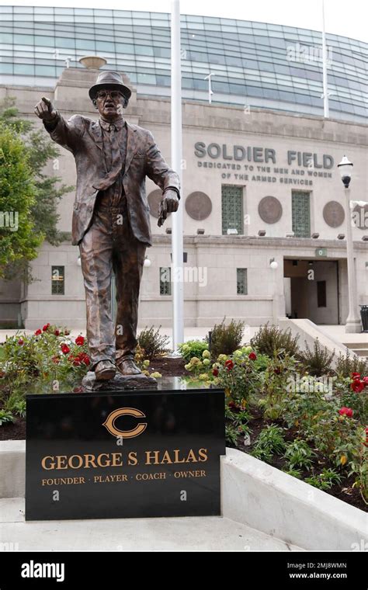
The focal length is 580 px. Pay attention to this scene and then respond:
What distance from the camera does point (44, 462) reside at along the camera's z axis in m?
5.01

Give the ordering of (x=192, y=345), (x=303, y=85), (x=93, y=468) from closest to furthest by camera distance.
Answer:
(x=93, y=468) < (x=192, y=345) < (x=303, y=85)

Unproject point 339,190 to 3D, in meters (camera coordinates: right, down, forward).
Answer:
(10.61, -7.12, 39.38)

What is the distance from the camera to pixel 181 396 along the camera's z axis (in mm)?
5234

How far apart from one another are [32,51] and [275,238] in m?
29.3

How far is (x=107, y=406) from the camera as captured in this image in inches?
202

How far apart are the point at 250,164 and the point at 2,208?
1929 centimetres

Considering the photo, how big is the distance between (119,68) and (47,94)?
674 inches

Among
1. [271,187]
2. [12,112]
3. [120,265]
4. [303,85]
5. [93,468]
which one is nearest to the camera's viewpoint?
[93,468]

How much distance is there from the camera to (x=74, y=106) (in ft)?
107

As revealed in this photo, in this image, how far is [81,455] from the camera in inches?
199

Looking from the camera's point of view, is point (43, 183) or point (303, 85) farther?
point (303, 85)

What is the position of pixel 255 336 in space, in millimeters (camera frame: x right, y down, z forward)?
(1524, 882, 12258)

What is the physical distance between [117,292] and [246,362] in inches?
82.7

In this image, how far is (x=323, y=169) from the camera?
38.9m

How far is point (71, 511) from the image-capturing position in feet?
16.4

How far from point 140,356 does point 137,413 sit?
203 inches

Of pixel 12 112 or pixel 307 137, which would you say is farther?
pixel 307 137

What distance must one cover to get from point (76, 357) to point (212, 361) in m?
3.56

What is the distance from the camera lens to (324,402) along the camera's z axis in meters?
6.29

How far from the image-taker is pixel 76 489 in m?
5.03

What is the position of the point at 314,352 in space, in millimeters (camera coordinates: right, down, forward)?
(2531, 1104, 11172)

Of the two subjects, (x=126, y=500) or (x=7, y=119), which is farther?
(x=7, y=119)
